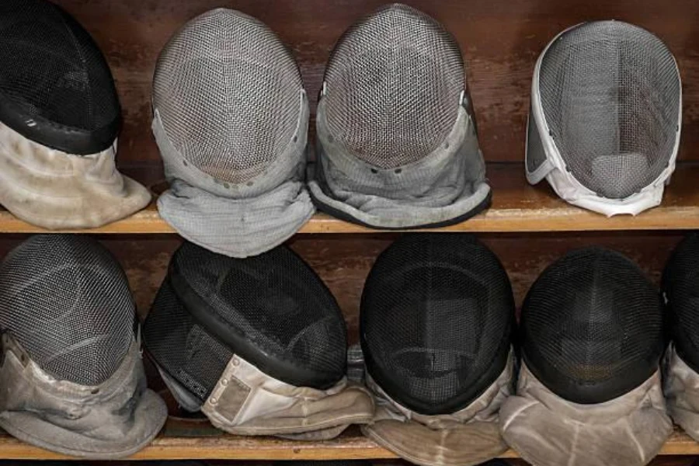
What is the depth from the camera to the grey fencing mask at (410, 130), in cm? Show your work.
Opposite edges: (399, 4), (399, 229)
Actual size across the line of sight ≈ 37.1 cm
Apparent size = 229 - 4 = 225 px
Focal length ≈ 900 px
Depth = focal length × actual size / apparent size = 900 × 37.1 / 225 = 148.4 cm
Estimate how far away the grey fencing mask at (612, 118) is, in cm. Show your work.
Opposite edges: (607, 20), (607, 216)
Actual size across the line of sight ≈ 33.1 cm
Apparent size = 216 - 20 = 196 px
Depth = focal length × actual size / apparent size = 900 × 33.1 / 196 = 152.0 cm
